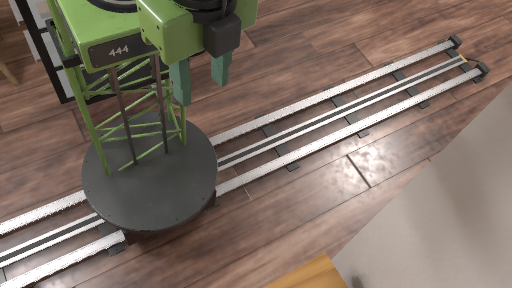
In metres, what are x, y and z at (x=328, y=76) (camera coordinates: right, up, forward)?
(0.384, 0.357, 2.257)

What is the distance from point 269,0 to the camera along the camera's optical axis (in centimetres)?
249.8

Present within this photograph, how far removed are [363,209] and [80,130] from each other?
51.50 inches

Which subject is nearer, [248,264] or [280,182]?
[248,264]

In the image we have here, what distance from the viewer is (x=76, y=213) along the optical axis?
1715 millimetres

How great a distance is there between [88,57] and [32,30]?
1.012 metres

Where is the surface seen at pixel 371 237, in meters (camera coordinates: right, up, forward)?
(0.212, -0.171, 0.781)

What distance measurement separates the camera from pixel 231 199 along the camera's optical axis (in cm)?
183.1

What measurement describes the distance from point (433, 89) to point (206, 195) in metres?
1.403

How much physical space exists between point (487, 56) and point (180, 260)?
2080 millimetres

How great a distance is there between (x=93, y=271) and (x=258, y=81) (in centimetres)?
116.5

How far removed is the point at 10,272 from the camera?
1.572 meters

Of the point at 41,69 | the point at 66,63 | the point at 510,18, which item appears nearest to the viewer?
the point at 66,63

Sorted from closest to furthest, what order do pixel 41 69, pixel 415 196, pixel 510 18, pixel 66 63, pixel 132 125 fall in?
pixel 415 196 → pixel 66 63 → pixel 132 125 → pixel 41 69 → pixel 510 18

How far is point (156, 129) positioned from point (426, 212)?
1229 millimetres

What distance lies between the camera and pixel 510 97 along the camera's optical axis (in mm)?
433

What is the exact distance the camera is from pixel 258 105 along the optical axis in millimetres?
2102

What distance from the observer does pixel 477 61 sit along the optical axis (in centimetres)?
244.9

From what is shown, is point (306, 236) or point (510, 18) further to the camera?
point (510, 18)

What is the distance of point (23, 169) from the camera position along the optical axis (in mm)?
1780

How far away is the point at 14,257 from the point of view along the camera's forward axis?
5.169 ft

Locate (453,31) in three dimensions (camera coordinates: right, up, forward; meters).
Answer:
(1.188, 0.677, 2.566)
